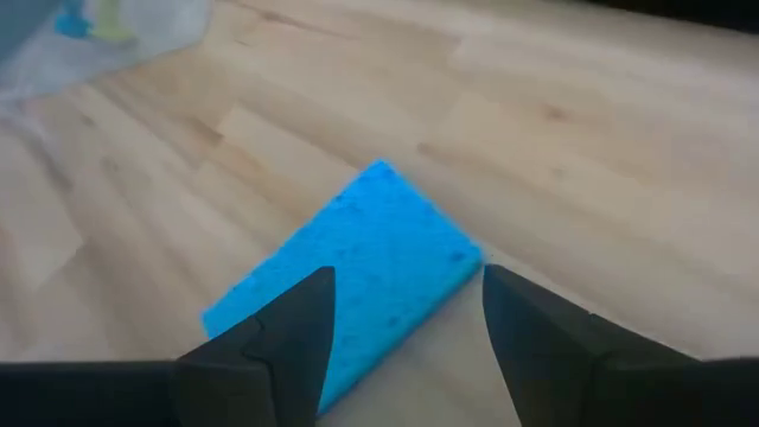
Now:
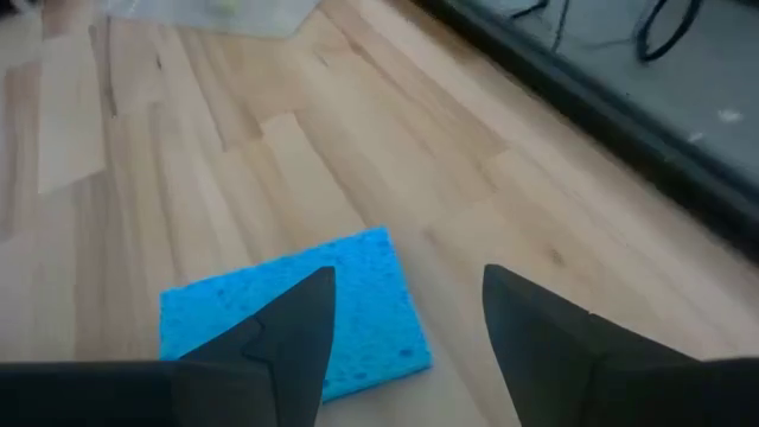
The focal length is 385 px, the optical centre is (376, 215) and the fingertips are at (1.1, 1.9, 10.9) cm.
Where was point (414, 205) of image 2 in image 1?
[398, 129]
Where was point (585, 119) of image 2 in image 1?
out of view
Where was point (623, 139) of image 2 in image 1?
out of view
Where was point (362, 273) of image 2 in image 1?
[378, 208]
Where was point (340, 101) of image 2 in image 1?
[280, 71]
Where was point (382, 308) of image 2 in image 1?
[414, 229]
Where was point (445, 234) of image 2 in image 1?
[439, 142]
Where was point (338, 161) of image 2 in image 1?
[306, 125]
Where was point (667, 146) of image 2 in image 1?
out of view
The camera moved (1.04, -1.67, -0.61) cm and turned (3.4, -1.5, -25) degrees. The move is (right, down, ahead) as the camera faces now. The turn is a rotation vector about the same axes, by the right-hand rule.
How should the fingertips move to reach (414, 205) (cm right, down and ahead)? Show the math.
In image 1: (398, 129)
Lens distortion: small
Without the rotation = (398, 129) rotated by (-3.4, 1.5, 25) degrees = (437, 171)
Parallax in y = 171 - 205 = -34 px
Pixels from centre = 171 - 215 = -44 px
Depth = (focal length * move down - pixels from centre * move ahead) / parallax = (385 * (-1.67) - (-44) * (-0.61)) / (-34) = (-642.95 - 26.84) / (-34) = -669.79 / (-34) = 19.7 cm
Right of the camera = (x - centre x) * depth / focal length = (414 - 376) * 19.7 / 385 = 1.9 cm
Down from the camera = (y - centre y) * depth / focal length = (205 - 215) * 19.7 / 385 = -0.5 cm
Offset = (right, down, depth) - fingertips = (1.9, -0.5, 19.7) - (1.1, 1.9, 10.9) = (0.8, -2.4, 8.8) cm
Between the fingers? no
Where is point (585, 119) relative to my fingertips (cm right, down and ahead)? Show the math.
In image 1: out of view, so can't triangulate
Estimated depth: about 21.1 cm
Right of the camera: about 11.6 cm
Down from the camera: about -5.4 cm
Offset = (right, down, depth) - fingertips = (11.6, -5.4, 21.1) - (1.1, 1.9, 10.9) = (10.5, -7.3, 10.2) cm
Between the fingers? no
